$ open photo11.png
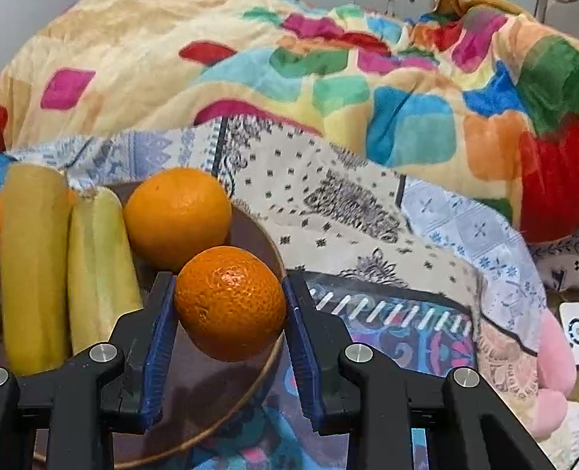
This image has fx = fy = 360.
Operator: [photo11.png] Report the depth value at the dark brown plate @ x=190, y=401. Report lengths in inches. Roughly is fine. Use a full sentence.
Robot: The range from the camera to the dark brown plate @ x=190, y=401 is 6 inches.
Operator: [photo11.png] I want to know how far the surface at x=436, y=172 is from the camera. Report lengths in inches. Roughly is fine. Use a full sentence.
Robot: Measured from the camera, the surface at x=436, y=172 is 16 inches away.
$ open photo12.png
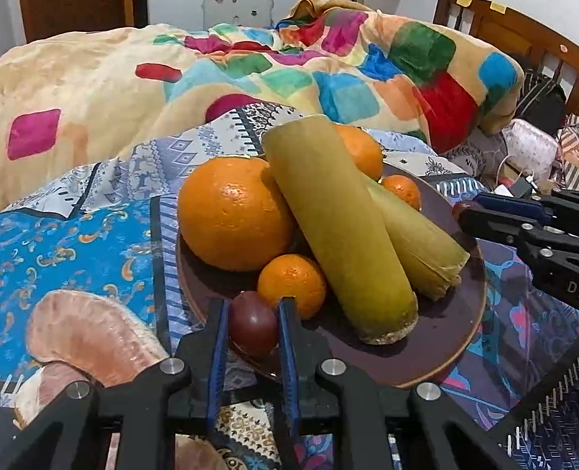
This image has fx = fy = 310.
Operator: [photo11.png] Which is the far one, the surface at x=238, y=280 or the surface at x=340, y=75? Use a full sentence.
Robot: In terms of distance to the camera, between the surface at x=238, y=280 and the surface at x=340, y=75 the larger belongs to the surface at x=340, y=75.
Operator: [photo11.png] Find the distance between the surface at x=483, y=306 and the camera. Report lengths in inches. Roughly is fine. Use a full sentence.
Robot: The surface at x=483, y=306 appears at a camera distance of 14 inches.
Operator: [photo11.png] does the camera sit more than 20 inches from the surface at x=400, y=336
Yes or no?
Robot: No.
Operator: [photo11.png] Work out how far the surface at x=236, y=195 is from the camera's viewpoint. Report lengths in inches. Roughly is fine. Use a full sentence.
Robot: The depth of the surface at x=236, y=195 is 13 inches.
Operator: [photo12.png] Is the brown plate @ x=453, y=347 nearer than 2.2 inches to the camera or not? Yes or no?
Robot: No.
